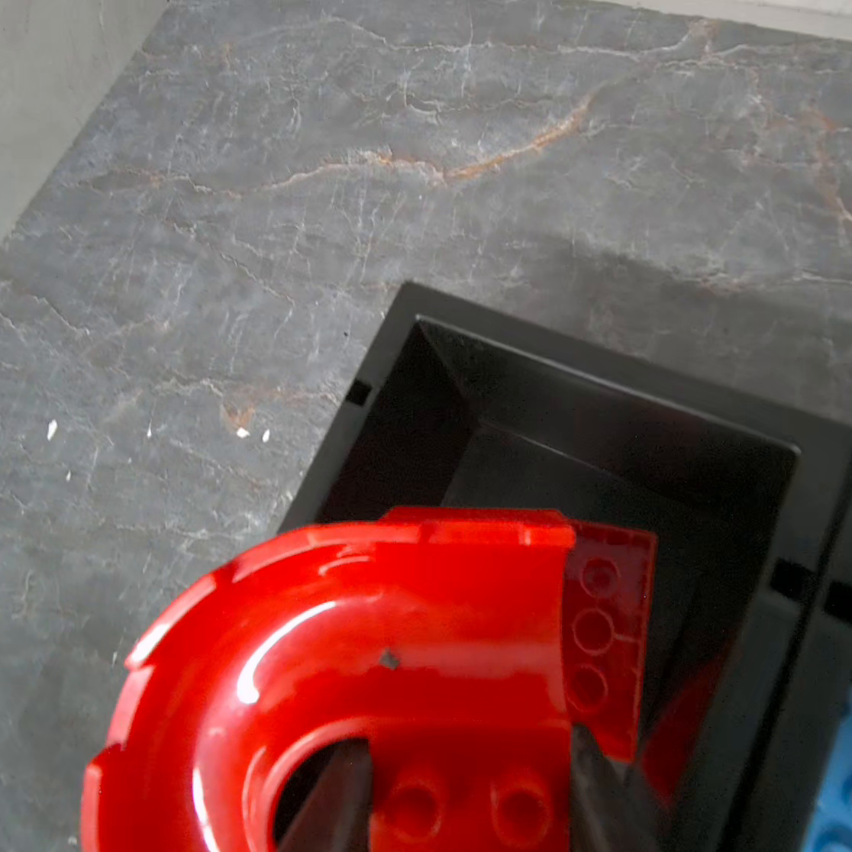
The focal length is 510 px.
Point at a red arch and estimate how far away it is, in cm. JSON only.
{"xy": [372, 628], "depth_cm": 8.6}
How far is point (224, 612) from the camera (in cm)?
9.2
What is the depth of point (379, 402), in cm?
14.5
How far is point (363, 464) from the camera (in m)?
0.149
